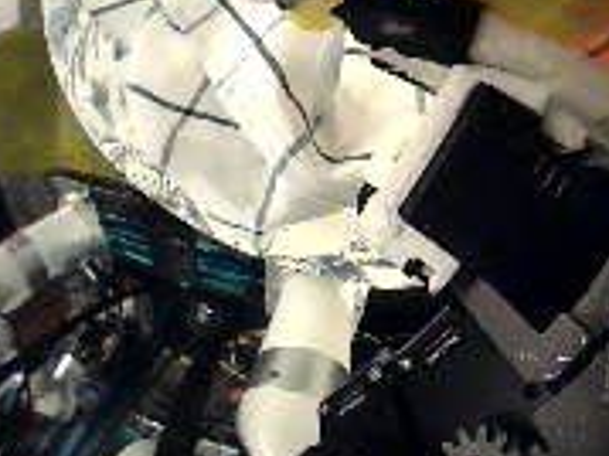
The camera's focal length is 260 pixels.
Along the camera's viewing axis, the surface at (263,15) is 103 mm out.
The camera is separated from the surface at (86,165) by 689 mm.
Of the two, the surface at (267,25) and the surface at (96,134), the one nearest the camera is the surface at (267,25).
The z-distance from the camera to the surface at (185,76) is 122 mm.
